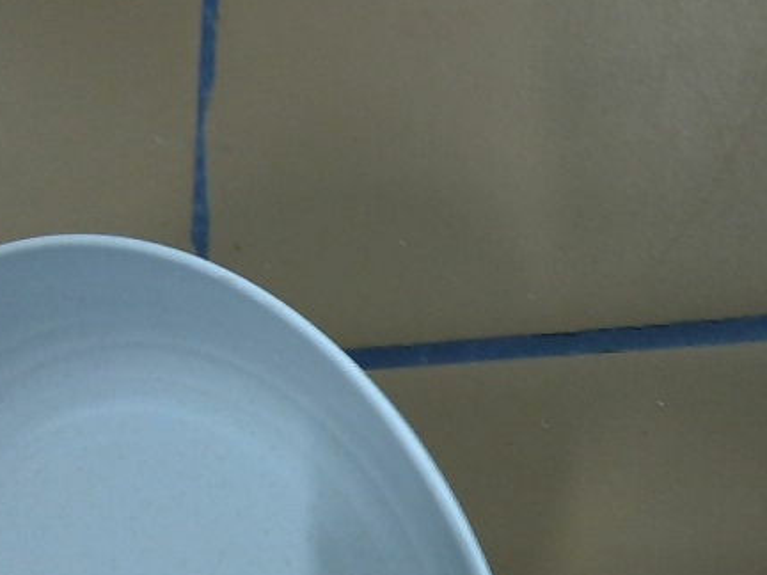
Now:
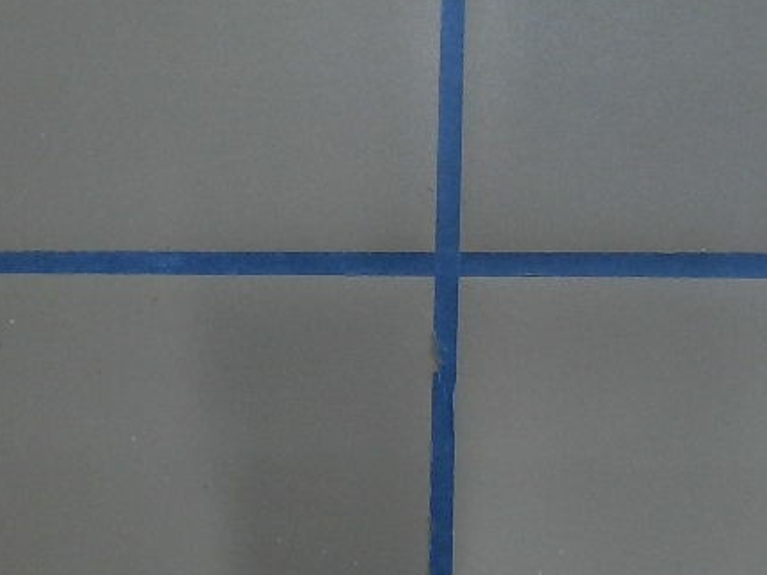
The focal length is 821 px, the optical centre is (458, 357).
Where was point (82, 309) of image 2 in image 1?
[754, 383]
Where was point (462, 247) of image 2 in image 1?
out of view
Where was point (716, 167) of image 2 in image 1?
out of view
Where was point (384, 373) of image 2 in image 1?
out of view
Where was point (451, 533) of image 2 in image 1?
out of view
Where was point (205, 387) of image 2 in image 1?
out of view
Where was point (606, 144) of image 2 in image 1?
out of view
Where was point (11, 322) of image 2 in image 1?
[665, 403]
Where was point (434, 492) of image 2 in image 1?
out of view
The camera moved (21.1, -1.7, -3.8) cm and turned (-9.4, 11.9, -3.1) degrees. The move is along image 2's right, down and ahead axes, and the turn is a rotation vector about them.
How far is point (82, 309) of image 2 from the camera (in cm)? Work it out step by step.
Match in image 1: (754, 383)
Lens distortion: small
Without the rotation = (754, 383) rotated by (9.4, -11.9, 3.1) degrees = (575, 260)
Parallax in x = 575 − 82 = 493 px
Pixels from centre = 575 − 458 = 117 px
Depth = (focal length × move right − pixels from centre × move ahead) / parallax = (821 × 21.1 − 117 × (-3.8)) / 493 = (17323.1 − (-444.6)) / 493 = 17767.7 / 493 = 36.0 cm
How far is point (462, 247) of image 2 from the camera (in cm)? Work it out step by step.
Match in image 1: out of view, so can't triangulate
Depth ≈ 34.5 cm
